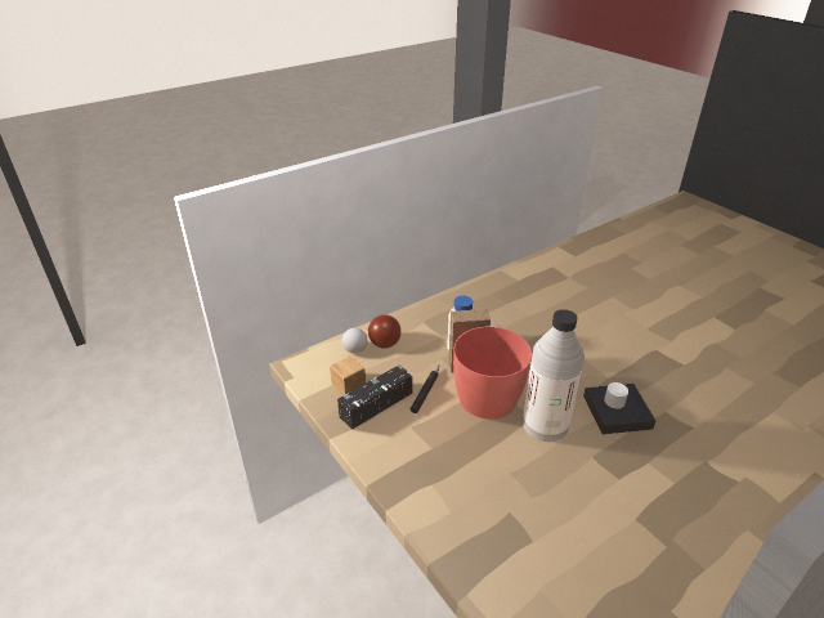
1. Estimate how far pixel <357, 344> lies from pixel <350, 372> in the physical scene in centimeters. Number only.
8
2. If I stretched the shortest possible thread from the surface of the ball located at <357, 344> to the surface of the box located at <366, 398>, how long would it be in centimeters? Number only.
9
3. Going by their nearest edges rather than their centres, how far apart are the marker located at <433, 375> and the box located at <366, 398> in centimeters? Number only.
1
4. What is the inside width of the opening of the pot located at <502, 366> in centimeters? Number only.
11
